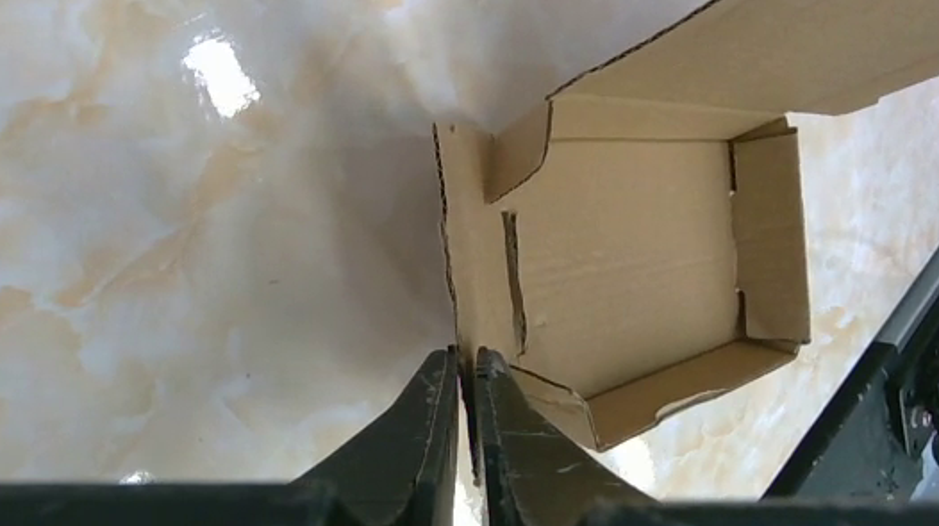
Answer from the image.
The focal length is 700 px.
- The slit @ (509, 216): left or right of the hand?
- right
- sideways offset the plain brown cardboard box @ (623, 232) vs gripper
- 5.3 centimetres to the right
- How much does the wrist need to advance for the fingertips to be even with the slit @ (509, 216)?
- 6.2 centimetres
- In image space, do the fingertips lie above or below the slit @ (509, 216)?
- below
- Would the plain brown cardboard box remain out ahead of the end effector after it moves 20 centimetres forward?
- no
